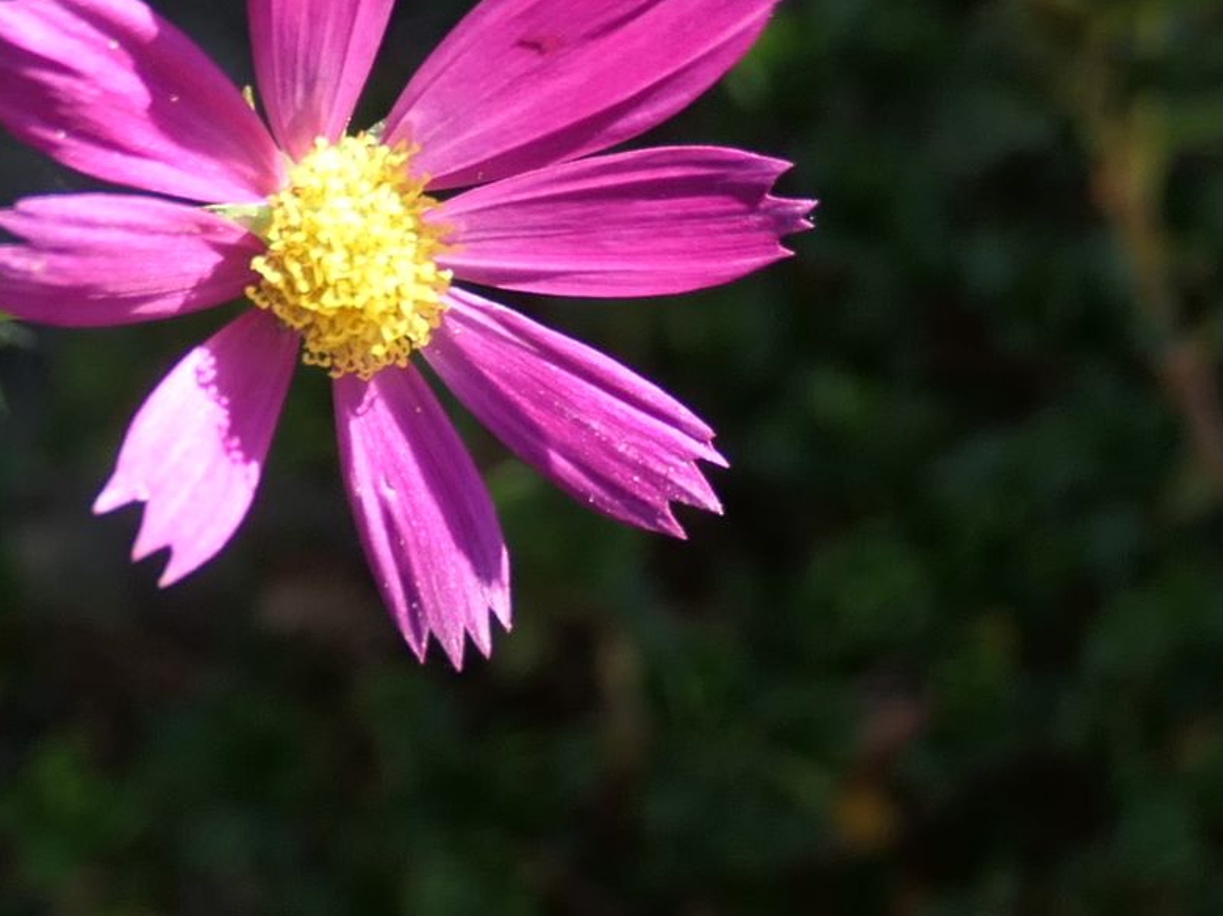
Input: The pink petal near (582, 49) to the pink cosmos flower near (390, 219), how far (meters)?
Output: approximately 0.024 metres
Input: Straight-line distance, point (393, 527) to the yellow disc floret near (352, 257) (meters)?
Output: approximately 0.022 metres
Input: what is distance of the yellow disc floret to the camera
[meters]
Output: approximately 0.227 metres
